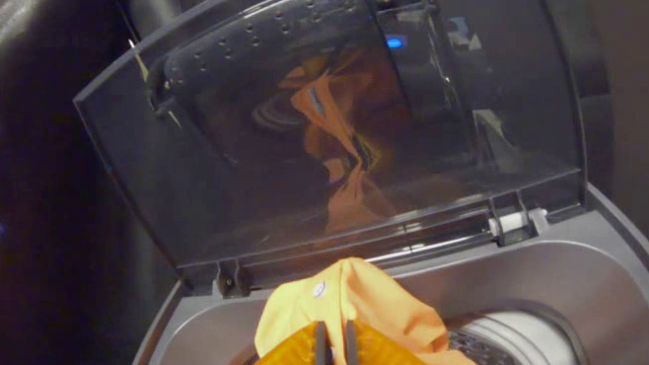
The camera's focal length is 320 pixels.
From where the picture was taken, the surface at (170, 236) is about 24.5 centimeters away.
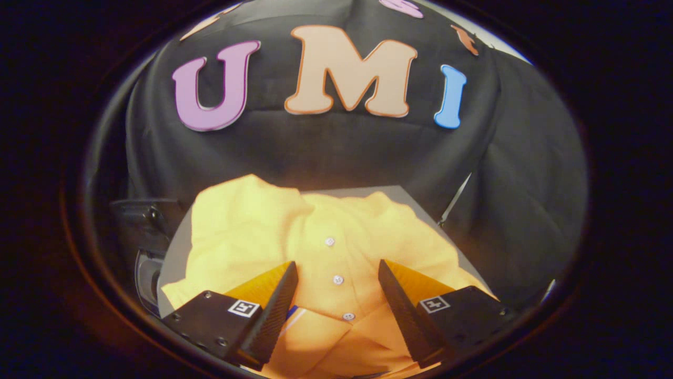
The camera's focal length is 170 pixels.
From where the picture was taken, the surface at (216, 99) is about 28.7 centimeters away.
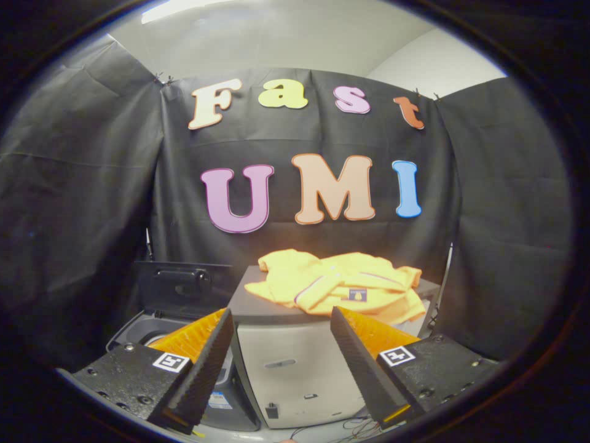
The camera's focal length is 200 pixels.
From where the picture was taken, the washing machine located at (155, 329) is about 44.9 centimeters away.
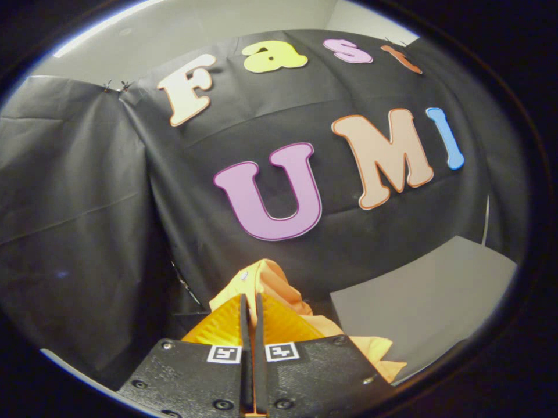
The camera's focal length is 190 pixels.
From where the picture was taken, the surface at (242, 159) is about 52.9 centimeters away.
